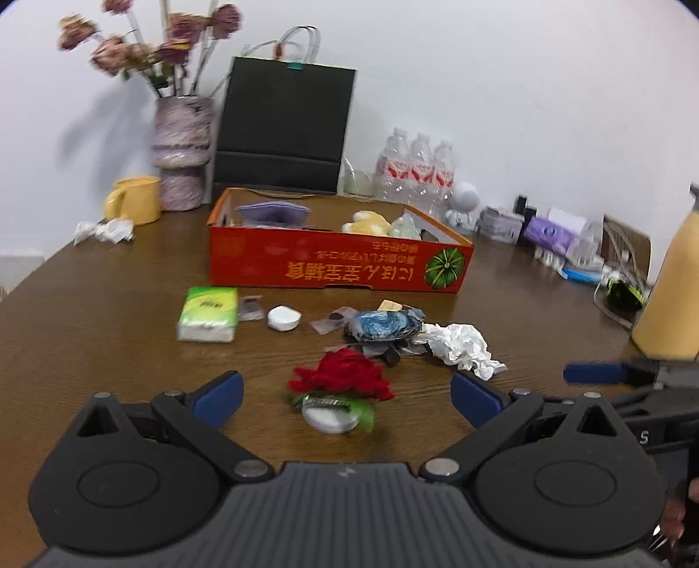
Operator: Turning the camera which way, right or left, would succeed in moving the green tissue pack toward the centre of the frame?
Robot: left
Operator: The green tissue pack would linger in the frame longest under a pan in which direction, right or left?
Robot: left
